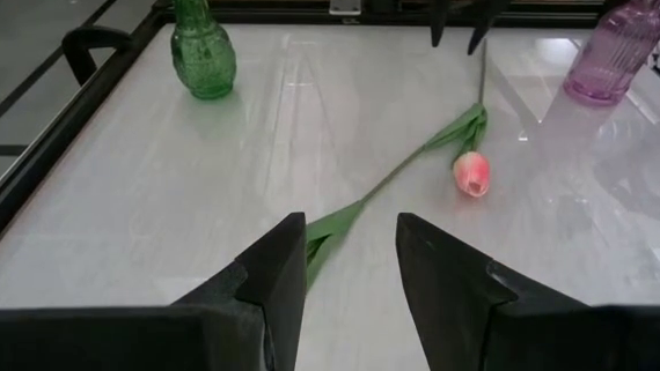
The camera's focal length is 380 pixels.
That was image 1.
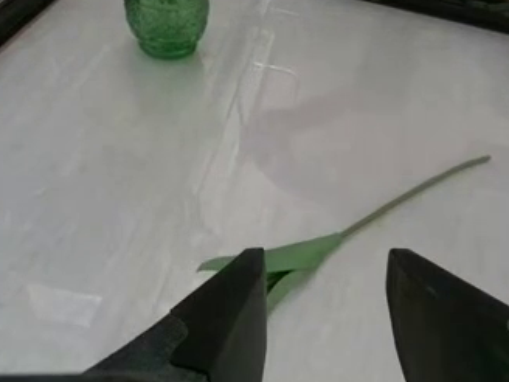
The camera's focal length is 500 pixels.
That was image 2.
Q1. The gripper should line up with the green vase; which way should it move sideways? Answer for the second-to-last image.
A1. left

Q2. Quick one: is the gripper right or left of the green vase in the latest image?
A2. right

